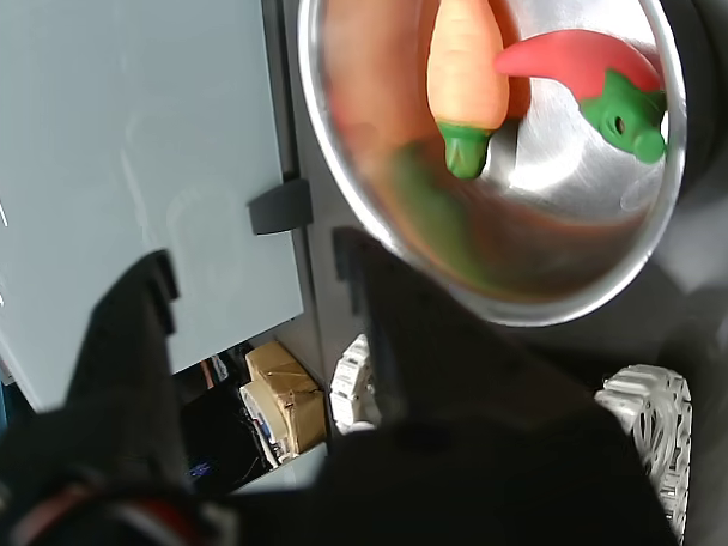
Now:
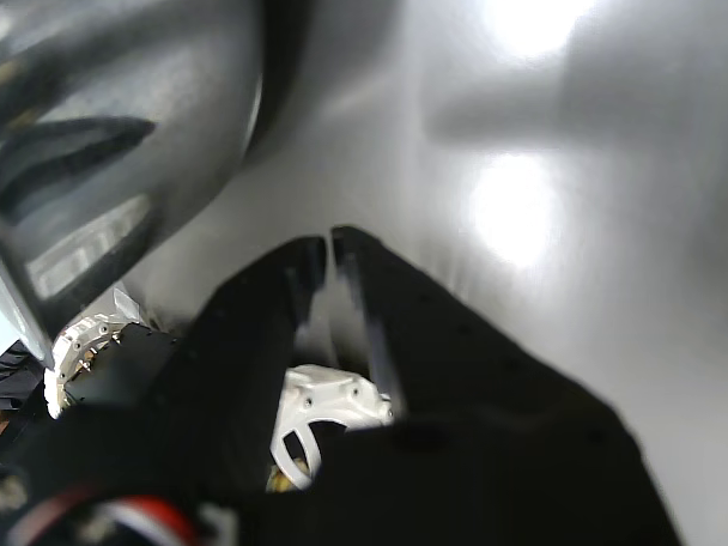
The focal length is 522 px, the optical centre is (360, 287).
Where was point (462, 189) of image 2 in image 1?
out of view
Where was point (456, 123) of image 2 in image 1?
out of view
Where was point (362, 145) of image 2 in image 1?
out of view
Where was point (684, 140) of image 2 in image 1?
out of view
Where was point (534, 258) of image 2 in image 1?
out of view
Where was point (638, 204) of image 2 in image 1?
out of view
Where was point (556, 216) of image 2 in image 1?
out of view
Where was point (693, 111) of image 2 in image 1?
out of view
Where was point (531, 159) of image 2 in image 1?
out of view
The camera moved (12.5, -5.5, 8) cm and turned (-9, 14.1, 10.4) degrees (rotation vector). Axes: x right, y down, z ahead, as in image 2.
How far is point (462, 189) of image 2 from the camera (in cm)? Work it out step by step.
In image 1: out of view, so can't triangulate
Depth: about 13.9 cm
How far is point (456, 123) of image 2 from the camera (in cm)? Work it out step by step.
In image 1: out of view, so can't triangulate
Depth: about 12.7 cm
